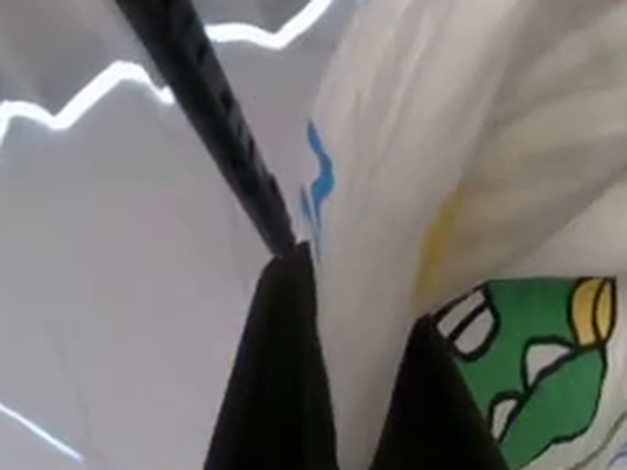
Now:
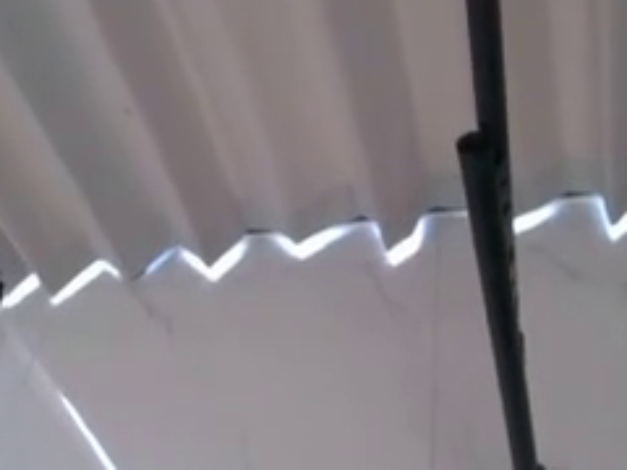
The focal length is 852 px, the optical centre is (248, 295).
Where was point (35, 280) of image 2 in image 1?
out of view
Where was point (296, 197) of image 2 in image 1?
[36, 64]
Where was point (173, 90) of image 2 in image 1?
out of view
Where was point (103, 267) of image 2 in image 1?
out of view
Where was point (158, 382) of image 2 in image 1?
out of view
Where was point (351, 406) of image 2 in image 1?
[155, 274]
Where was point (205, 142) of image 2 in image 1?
out of view
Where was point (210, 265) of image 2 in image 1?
out of view
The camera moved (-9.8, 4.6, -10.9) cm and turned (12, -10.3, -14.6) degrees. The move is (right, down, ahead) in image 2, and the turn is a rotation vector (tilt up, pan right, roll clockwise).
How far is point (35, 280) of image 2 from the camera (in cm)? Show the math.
In image 1: out of view, so can't triangulate
Estimated depth ~ 169.4 cm
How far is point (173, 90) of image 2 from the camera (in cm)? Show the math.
In image 1: out of view, so can't triangulate
Estimated depth ~ 138.7 cm
